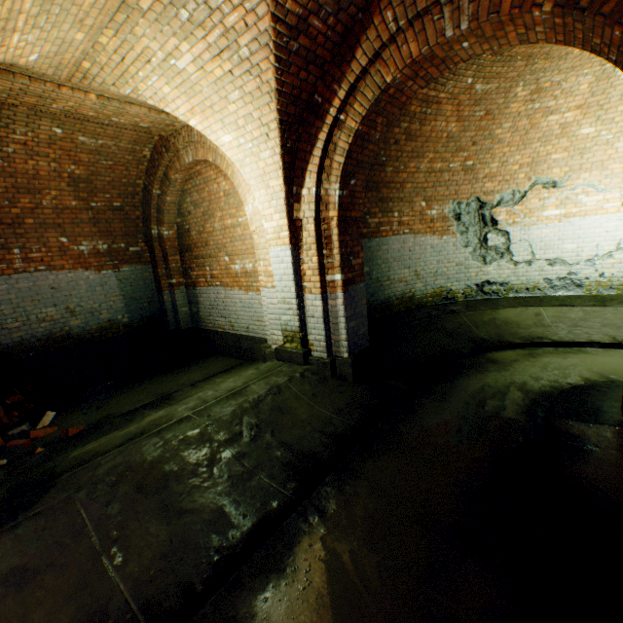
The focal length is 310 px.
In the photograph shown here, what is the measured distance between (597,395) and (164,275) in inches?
334

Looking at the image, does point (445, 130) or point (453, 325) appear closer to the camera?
point (445, 130)

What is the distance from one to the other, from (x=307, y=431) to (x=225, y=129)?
414cm

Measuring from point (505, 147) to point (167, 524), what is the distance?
8.09 meters

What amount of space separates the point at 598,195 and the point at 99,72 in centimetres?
879

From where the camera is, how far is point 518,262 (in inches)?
279

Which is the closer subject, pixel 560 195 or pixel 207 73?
pixel 207 73

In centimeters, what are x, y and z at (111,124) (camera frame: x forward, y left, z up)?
(543, 349, 327)

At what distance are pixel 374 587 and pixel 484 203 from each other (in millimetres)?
7233

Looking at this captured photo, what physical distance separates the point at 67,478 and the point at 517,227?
8596mm

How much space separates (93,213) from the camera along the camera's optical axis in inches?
267

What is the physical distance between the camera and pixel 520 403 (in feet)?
13.6

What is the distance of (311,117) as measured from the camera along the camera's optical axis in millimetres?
4070

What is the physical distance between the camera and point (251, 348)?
661 cm

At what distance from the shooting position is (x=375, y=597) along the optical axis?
205 cm

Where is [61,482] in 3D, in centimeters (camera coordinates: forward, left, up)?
(276, 222, -152)

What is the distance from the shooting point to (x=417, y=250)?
6.88 m

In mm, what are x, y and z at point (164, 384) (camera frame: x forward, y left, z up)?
(5992, 2837, -1414)

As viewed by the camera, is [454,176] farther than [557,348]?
Yes

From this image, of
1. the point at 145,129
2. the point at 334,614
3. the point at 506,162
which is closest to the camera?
the point at 334,614

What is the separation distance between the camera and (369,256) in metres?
6.20

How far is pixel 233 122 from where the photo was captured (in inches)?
163

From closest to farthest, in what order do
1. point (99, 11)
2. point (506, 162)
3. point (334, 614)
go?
point (334, 614) → point (99, 11) → point (506, 162)
